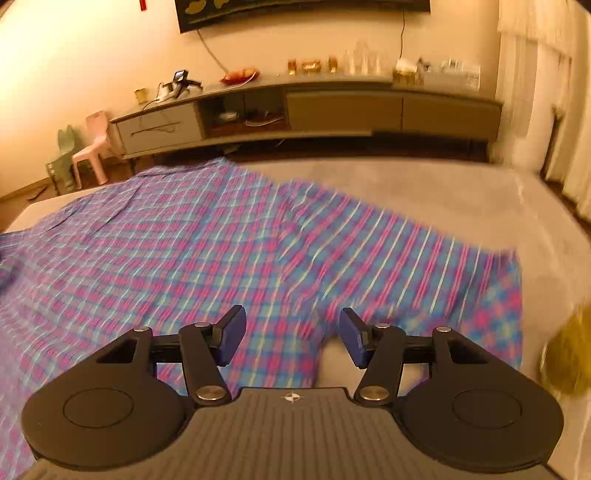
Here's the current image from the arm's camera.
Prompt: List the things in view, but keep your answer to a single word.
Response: Furnishings

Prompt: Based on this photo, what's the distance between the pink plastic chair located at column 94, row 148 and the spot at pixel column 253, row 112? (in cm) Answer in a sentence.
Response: From the pink plastic chair located at column 94, row 148 to the spot at pixel column 253, row 112 it is 129 cm.

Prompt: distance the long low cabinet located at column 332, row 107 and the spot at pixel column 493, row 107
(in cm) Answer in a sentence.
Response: The actual distance between the long low cabinet located at column 332, row 107 and the spot at pixel column 493, row 107 is close to 91 cm.

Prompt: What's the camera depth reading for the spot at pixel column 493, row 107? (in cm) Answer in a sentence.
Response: The camera depth at the spot at pixel column 493, row 107 is 107 cm.

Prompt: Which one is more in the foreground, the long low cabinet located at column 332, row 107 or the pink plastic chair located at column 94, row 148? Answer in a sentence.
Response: Of the pink plastic chair located at column 94, row 148 and the long low cabinet located at column 332, row 107, the one nearer the lens is the long low cabinet.

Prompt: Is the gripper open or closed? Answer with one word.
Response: Open

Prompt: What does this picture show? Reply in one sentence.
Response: A black two-fingered gripper is held over a table with a checked cloth garment spread on it, with a long low cabinet and small plastic chairs in the background.

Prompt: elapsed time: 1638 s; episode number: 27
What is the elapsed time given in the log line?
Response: 1638 s

